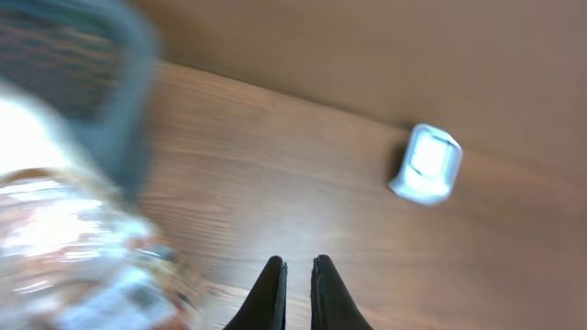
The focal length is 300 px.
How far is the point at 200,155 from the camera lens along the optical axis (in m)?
0.537

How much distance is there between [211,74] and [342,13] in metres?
0.288

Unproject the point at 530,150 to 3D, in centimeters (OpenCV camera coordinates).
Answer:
(54.3, -3.5, 67.8)

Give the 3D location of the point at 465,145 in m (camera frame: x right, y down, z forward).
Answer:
(0.402, -0.049, 0.697)

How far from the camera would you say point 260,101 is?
604 mm

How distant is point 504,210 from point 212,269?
63.4 centimetres

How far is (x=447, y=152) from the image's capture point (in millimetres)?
568

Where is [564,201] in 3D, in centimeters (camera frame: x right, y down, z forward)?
(65.4, 8.5, 71.4)

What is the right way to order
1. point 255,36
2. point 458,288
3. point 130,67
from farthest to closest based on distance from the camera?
1. point 458,288
2. point 255,36
3. point 130,67

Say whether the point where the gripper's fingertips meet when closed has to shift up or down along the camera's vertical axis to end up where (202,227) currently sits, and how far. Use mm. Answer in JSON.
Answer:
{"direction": "down", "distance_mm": 69}

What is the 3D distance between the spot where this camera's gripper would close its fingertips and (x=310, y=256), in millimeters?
448

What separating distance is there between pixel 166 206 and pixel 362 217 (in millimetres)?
355

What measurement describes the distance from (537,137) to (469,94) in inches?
8.65

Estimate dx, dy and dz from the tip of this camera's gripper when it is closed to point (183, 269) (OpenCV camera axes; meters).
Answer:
(-0.174, 0.131, 0.374)

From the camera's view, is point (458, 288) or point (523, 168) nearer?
point (458, 288)

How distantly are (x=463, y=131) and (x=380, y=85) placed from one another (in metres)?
0.240

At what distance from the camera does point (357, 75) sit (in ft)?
1.825

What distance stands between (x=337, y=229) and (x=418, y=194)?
0.181m

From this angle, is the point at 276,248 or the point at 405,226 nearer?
the point at 276,248

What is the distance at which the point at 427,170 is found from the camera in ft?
1.842

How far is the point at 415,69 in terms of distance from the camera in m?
0.518

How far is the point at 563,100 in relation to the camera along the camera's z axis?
0.524 metres

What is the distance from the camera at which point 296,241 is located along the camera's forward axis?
1.730 feet

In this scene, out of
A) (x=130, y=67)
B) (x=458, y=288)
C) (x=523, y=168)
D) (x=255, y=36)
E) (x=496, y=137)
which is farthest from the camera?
(x=523, y=168)

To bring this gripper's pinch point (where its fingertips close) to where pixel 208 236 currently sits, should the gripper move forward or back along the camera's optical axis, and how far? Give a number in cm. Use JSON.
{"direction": "forward", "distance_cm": 40.0}

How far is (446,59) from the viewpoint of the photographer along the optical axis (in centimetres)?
48.7

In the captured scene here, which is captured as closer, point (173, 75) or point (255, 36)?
point (255, 36)
